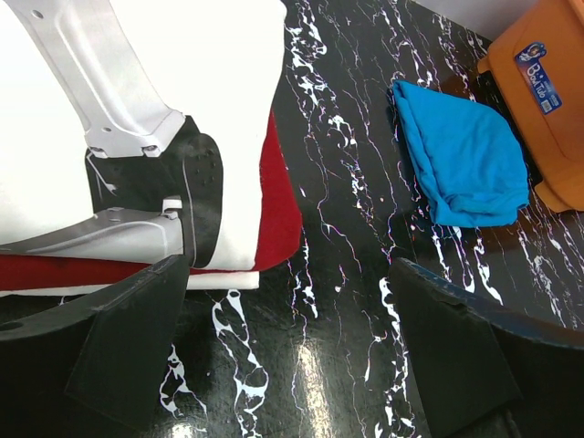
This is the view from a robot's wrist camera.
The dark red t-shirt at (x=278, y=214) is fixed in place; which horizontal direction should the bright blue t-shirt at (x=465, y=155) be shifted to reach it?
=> left
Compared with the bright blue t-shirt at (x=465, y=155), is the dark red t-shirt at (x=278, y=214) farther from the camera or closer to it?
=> closer
